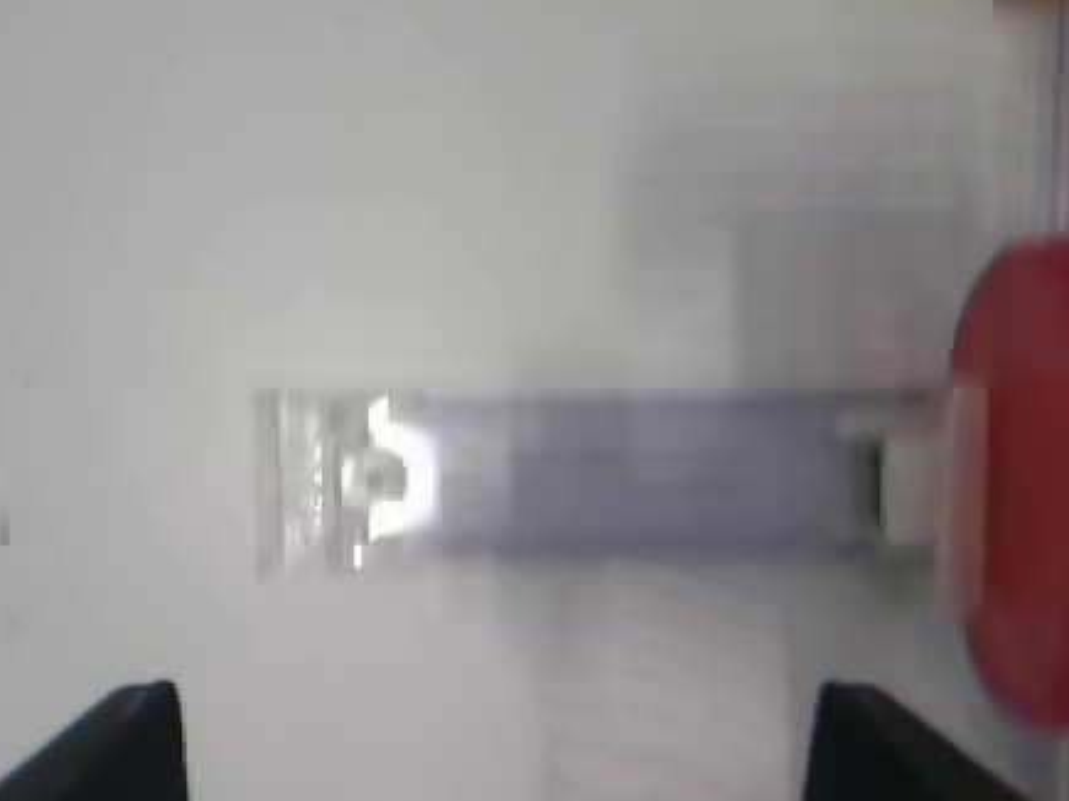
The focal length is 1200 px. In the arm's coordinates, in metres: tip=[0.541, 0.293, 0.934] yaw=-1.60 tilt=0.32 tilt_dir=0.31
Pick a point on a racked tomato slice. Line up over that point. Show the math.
Racked tomato slice: pixel (1048, 509)
Spot straight below the gripper: (556, 526)
Offset right in the image ≈ 0.083 m
Offset up in the image ≈ 0.012 m
Image right, in the arm's axes = (cos(yaw), sin(yaw)) = (cos(-1.60), sin(-1.60)) = (-0.029, -1.000)
Image up, in the arm's axes = (-sin(yaw), cos(yaw)) = (1.000, -0.029)
Move = offset right × image right + offset up × image up = 0.083 × (-0.029, -1.000) + 0.012 × (1.000, -0.029) = (0.010, -0.083) m
Target = tip + move = (0.541, 0.293) + (0.010, -0.083) = (0.551, 0.210) m
Distance to move = √(0.010² + (-0.083)²) = 0.084 m
Lined up before the move (within 0.02 m)? 0.084 ≥ 0.02, so no
